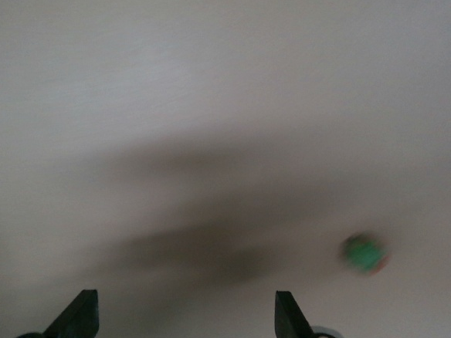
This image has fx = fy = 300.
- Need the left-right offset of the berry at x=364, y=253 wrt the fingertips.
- 0.144 m to the right
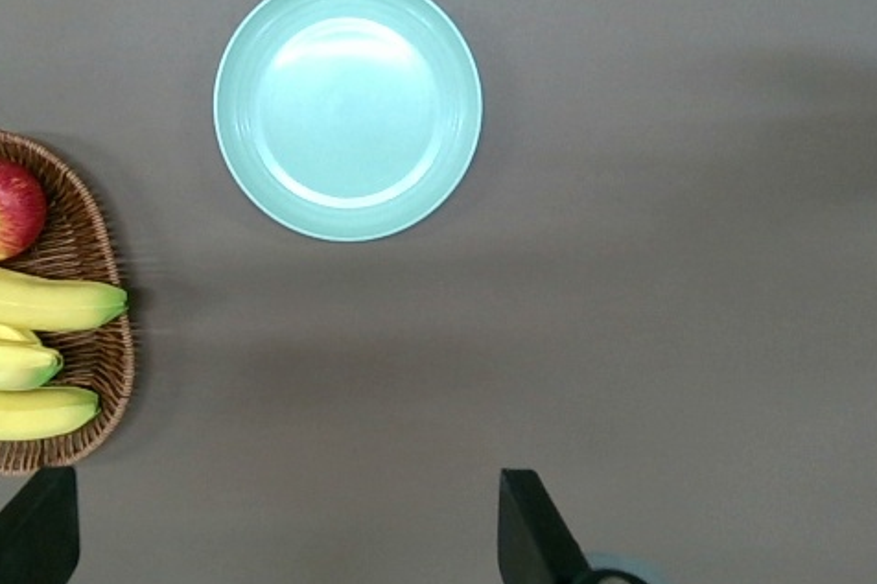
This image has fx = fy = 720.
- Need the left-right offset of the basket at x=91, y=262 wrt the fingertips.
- 0.178 m to the left
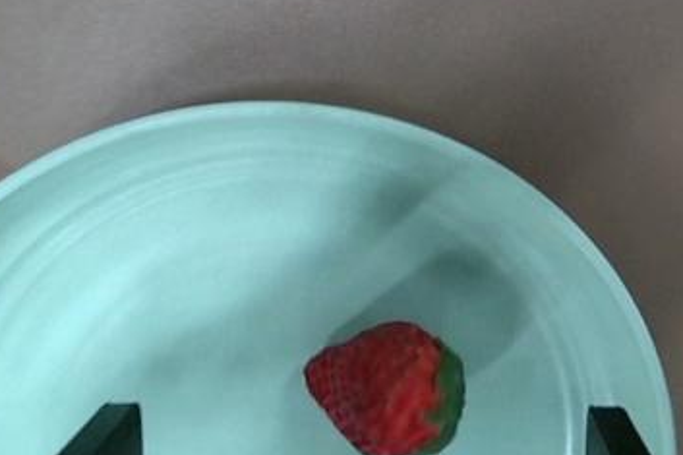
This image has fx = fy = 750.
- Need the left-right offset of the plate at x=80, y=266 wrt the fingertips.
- 0.069 m to the left
